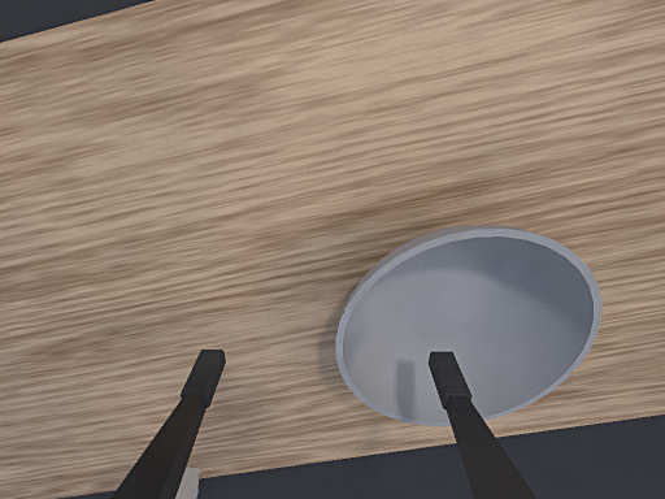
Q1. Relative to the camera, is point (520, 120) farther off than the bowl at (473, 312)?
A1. no

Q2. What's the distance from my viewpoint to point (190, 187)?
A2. 5.5 in

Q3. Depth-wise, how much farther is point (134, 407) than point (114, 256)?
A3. 2.0 in

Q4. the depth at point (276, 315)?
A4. 6.8 in

